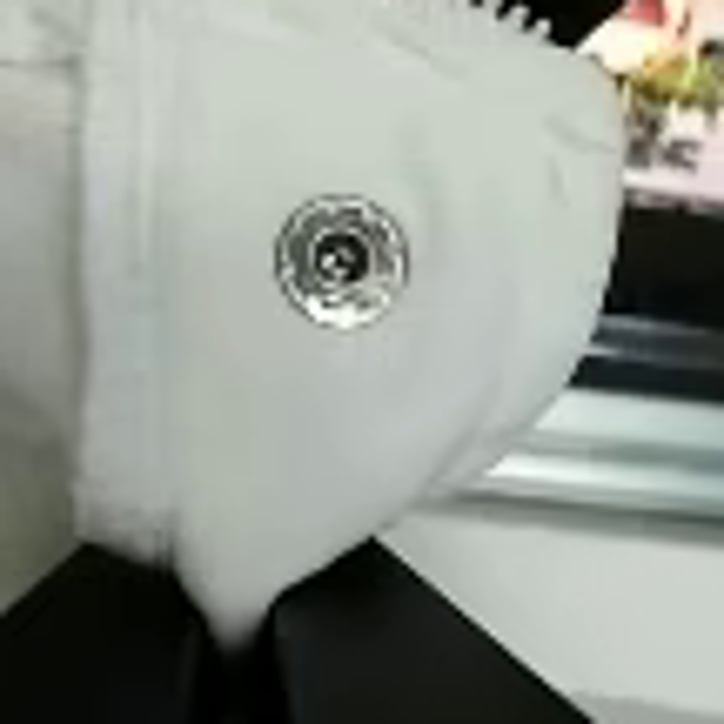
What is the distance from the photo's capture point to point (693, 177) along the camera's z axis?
44.3cm

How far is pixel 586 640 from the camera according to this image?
1.611 ft

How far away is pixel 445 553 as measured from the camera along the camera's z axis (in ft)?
1.570

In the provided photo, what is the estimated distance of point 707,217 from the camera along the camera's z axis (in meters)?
0.448

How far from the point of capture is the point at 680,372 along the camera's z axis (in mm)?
465

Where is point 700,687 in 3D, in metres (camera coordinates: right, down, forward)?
(0.107, 0.103, 0.500)

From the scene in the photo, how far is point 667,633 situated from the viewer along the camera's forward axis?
0.492m

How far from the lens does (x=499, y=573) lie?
0.482 m

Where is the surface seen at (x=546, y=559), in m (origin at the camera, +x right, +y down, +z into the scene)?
(0.056, 0.061, 0.480)

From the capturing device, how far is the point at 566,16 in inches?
16.47

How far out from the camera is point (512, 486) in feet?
1.552

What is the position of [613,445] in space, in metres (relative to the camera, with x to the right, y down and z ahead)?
(0.075, 0.025, 0.470)
